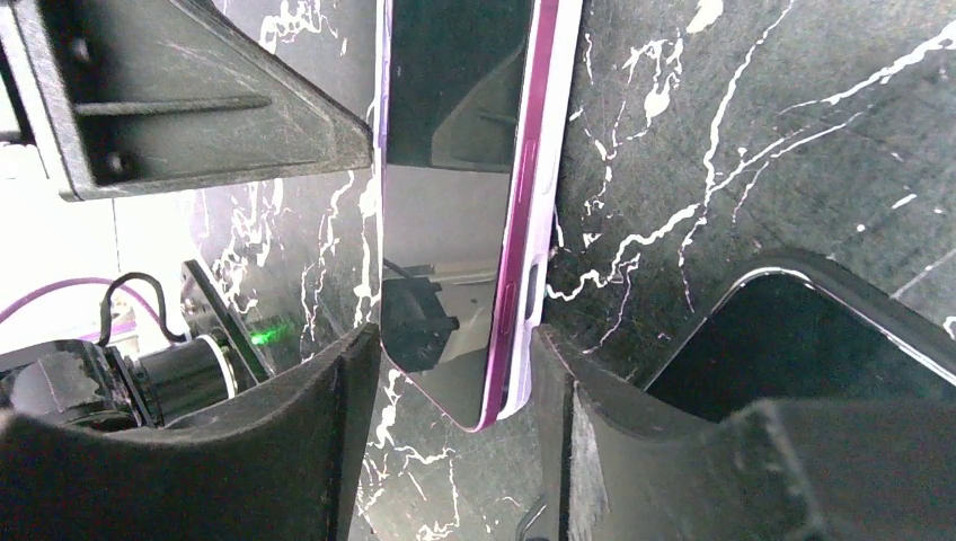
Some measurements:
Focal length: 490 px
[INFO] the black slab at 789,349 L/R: Right
